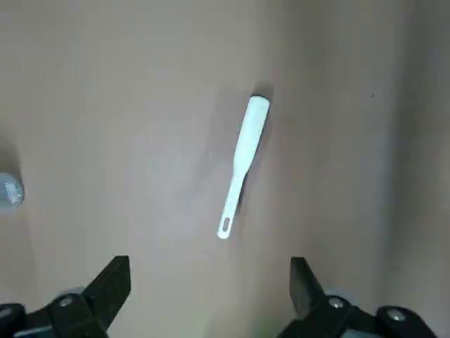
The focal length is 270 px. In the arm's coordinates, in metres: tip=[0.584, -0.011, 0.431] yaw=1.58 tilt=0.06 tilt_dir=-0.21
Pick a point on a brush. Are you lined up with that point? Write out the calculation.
Brush: pixel (239, 165)
Spot straight below the gripper: (228, 159)
Offset right in the picture ~ 0.023 m
Offset up in the picture ~ -0.004 m
Picture right, in the arm's axes = (cos(yaw), sin(yaw)) = (cos(1.58), sin(1.58)) = (-0.009, 1.000)
Picture up, in the arm's axes = (-sin(yaw), cos(yaw)) = (-1.000, -0.009)
Move = offset right * picture right + offset up * picture up = 0.023 * (-0.009, 1.000) + (-0.004) * (-1.000, -0.009) = (0.004, 0.023) m
Goal = tip + move = (0.584, -0.011) + (0.004, 0.023) = (0.588, 0.012) m
Length of the move = sqrt(0.004**2 + 0.023**2) = 0.023 m
Lined up (within 0.02 m)? 0.023 >= 0.02, so no
